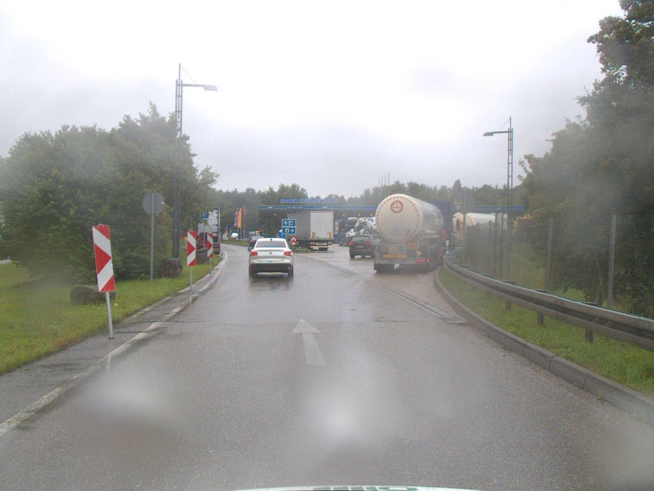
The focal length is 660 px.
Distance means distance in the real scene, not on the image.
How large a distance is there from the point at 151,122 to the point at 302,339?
43.5m

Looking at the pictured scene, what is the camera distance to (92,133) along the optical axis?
79.1 feet

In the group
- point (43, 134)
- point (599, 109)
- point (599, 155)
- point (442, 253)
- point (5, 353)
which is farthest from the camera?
point (442, 253)

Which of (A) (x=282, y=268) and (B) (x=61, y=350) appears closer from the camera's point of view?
(B) (x=61, y=350)

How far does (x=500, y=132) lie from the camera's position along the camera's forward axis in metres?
45.3

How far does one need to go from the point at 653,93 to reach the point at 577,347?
7687 mm

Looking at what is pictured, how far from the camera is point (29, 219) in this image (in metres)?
21.4

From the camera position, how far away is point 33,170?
867 inches

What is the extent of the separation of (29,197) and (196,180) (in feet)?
67.5

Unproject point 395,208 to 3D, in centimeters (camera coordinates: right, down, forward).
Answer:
(293, -150, 2809)

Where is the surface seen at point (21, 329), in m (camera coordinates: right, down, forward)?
(-4.84, 1.26, 10.50)

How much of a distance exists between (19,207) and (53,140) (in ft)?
8.19

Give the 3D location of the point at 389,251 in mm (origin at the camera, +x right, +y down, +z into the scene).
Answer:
(2655, 264, 28024)

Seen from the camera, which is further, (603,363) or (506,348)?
(506,348)

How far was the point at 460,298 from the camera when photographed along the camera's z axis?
15.7m

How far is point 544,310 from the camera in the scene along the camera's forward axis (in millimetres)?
9902

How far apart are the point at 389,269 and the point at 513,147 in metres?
21.2

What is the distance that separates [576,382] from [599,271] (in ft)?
80.9

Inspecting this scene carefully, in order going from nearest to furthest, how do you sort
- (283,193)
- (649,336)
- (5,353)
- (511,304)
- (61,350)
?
(649,336) < (5,353) < (61,350) < (511,304) < (283,193)

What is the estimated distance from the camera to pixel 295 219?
71.0 metres

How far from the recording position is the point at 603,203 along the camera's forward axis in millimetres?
15030

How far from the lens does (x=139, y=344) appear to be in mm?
10392
